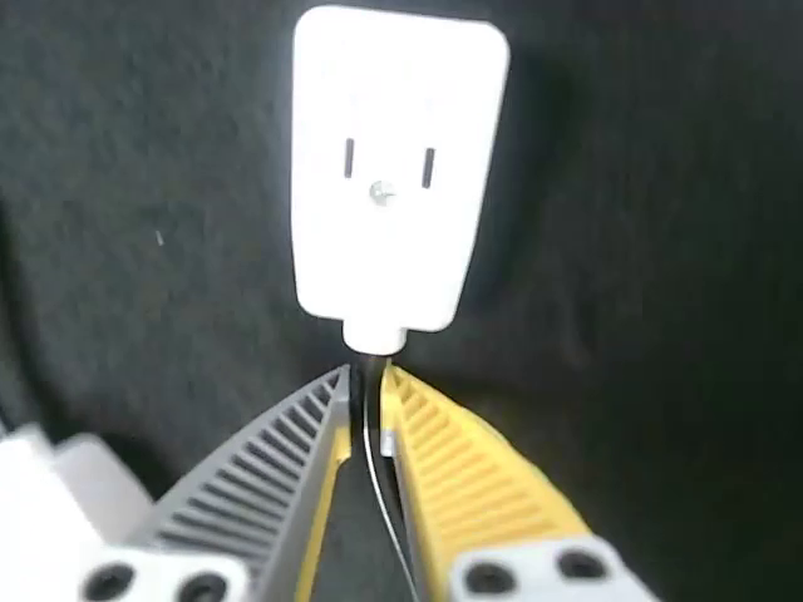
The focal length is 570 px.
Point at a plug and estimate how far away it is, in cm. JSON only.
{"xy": [397, 90], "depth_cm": 8.3}
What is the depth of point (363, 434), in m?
0.108
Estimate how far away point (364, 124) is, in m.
0.086
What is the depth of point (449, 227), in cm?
9.1
